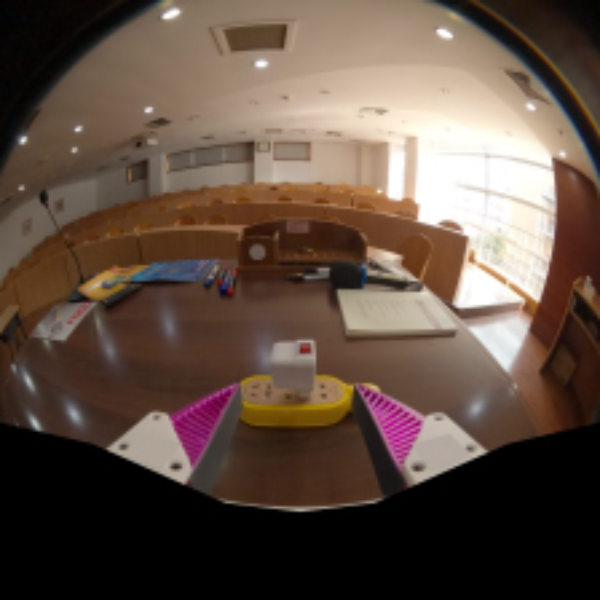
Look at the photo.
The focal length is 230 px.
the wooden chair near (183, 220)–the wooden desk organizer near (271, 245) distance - 330.8 cm
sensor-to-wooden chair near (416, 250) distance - 191.7 cm
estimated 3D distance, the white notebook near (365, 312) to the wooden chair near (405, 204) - 375.8 cm
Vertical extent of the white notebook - 1.6 cm
